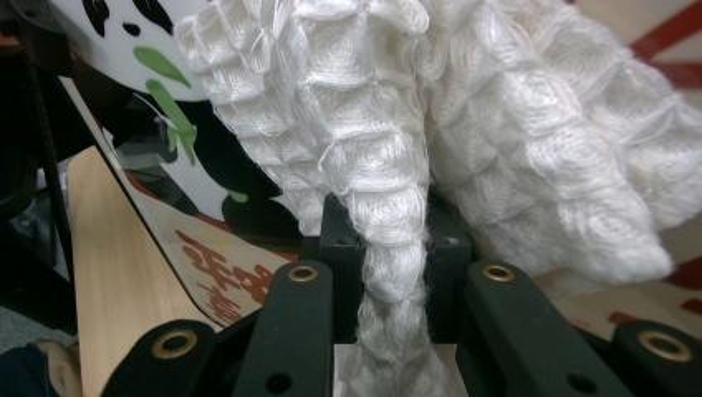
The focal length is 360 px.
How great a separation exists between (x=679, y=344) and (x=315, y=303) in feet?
0.19

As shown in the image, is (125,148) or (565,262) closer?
(565,262)

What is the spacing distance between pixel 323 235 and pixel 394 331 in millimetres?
26

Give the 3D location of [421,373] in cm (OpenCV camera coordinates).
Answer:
(1.6, 3.9, 8.0)

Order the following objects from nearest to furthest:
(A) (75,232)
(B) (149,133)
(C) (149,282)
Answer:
(B) (149,133) → (C) (149,282) → (A) (75,232)

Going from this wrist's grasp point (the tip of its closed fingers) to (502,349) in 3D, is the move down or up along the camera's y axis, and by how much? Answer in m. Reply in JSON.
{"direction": "down", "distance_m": 0.017}

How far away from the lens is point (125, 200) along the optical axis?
40.8 centimetres

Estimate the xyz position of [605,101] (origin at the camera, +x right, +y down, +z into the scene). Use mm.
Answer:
(48, -18, 68)

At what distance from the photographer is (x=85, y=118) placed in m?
0.18

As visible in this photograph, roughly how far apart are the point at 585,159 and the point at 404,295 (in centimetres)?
4.2

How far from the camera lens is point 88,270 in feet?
1.21

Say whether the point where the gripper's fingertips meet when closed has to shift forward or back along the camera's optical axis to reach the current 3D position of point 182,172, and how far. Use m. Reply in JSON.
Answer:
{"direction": "forward", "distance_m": 0.056}

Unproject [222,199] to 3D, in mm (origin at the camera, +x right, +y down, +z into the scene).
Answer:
(-59, 0, 168)

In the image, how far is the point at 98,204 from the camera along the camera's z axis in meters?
0.41

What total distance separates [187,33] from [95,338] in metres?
0.36

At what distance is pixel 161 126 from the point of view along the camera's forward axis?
15.3 cm

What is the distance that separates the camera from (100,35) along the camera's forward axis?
132 millimetres

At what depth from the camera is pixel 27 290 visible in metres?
0.40

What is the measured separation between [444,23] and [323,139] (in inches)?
1.26

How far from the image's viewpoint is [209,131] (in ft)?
0.46

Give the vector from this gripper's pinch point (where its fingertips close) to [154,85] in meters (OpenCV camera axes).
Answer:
(-0.084, -0.050, 0.025)

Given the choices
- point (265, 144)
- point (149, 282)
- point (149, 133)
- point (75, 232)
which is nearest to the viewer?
point (265, 144)

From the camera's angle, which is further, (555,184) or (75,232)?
(75,232)

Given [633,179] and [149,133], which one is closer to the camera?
[633,179]

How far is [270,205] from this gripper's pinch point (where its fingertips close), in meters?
0.06

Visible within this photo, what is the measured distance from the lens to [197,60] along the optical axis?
86mm

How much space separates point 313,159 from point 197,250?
16.1cm
